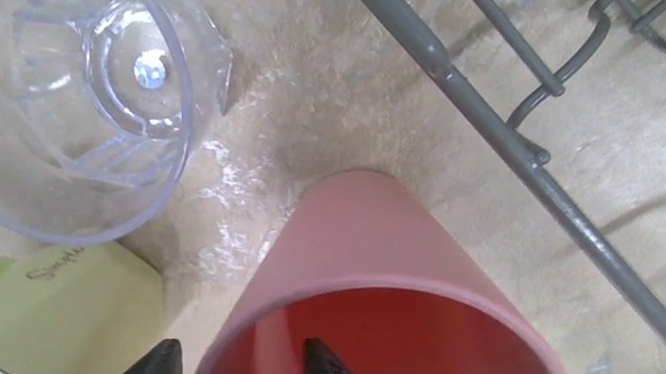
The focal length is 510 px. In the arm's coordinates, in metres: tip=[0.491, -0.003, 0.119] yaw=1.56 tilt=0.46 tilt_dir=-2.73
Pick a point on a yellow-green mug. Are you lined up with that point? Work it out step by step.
Yellow-green mug: pixel (59, 319)
Spot straight below the gripper: (241, 349)
Gap right in the image ≈ -0.070 m
Gap up in the image ≈ -0.008 m (measured parallel to the ground, though from here the point appears above the landing spot)
Image right, in the arm's axes = (cos(yaw), sin(yaw)) = (cos(1.56), sin(1.56)) = (0.011, 1.000)
Image up, in the arm's axes = (-sin(yaw), cos(yaw)) = (-1.000, 0.011)
Move = gap right · image right + gap up · image up = -0.070 · (0.011, 1.000) + (-0.008) · (-1.000, 0.011) = (0.007, -0.070) m
Goal = tip + move = (0.491, -0.003) + (0.007, -0.070) = (0.498, -0.073) m
Distance to move = √(0.007² + (-0.070)²) = 0.070 m
Lined up (within 0.02 m)? 0.070 ≥ 0.02, so no
